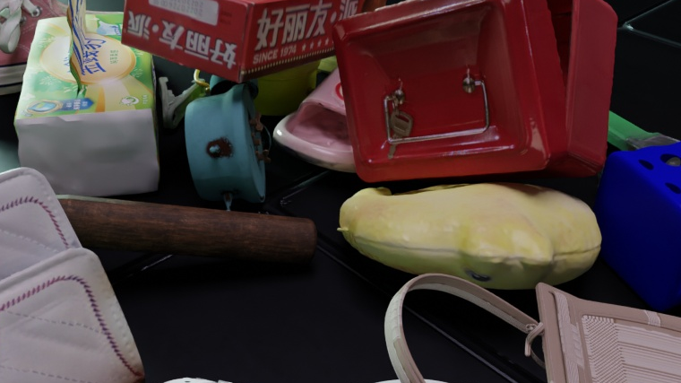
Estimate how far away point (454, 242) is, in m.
0.501
